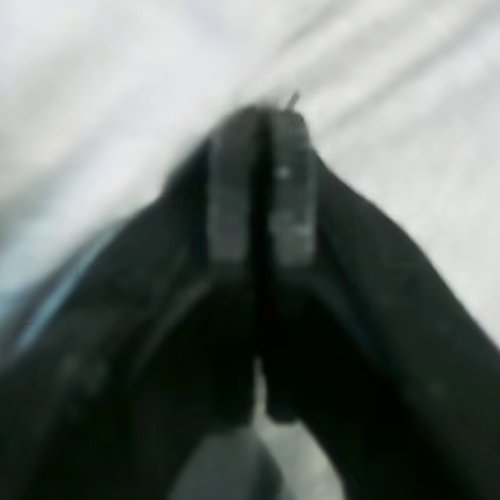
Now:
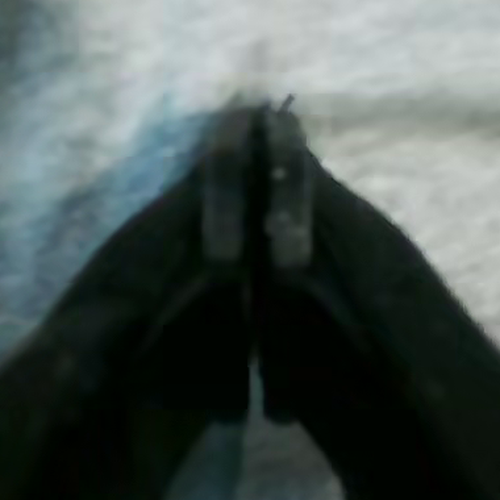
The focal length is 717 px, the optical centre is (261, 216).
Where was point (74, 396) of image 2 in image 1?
on the gripper
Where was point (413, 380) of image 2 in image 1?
on the gripper
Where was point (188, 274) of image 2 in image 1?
on the gripper
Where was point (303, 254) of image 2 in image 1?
on the gripper
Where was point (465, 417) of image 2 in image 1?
on the gripper
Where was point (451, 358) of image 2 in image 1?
on the gripper
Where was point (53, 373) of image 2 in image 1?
on the gripper
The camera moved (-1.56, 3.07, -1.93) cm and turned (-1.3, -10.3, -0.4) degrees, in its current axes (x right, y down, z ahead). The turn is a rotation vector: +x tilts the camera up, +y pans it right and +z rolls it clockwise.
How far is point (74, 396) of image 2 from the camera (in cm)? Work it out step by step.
Same point in image 1: it moves with the camera, so can't triangulate
Estimated depth ≈ 6.7 cm
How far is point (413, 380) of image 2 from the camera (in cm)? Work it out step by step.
Same point in image 1: it moves with the camera, so can't triangulate
Estimated depth ≈ 6.7 cm
